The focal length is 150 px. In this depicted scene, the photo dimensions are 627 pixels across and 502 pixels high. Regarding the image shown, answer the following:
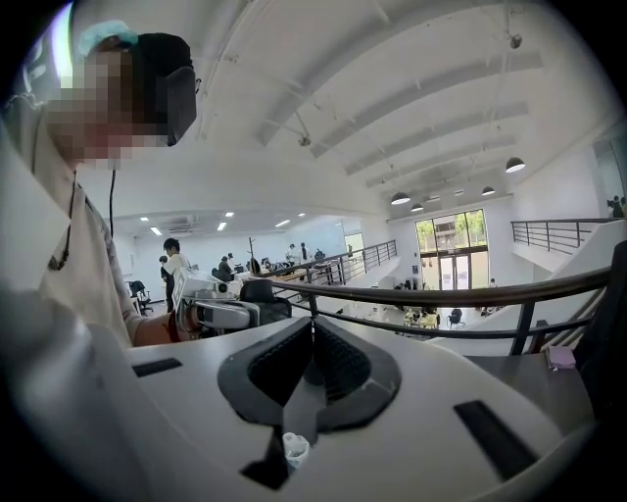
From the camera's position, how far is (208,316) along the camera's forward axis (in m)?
0.176

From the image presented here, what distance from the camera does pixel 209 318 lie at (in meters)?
0.176
